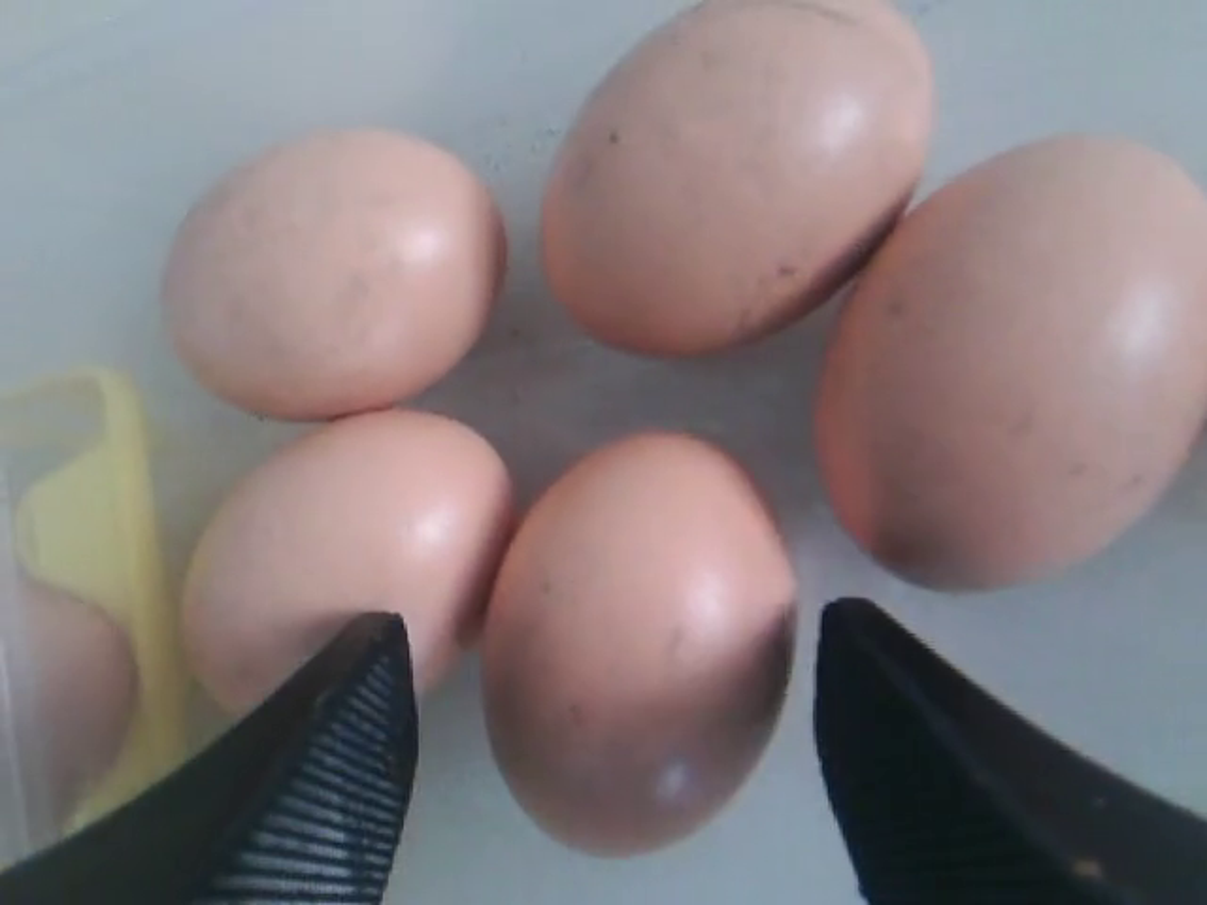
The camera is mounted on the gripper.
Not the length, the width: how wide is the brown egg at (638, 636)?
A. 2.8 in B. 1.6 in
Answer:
B. 1.6 in
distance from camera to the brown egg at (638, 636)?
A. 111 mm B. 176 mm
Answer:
A. 111 mm
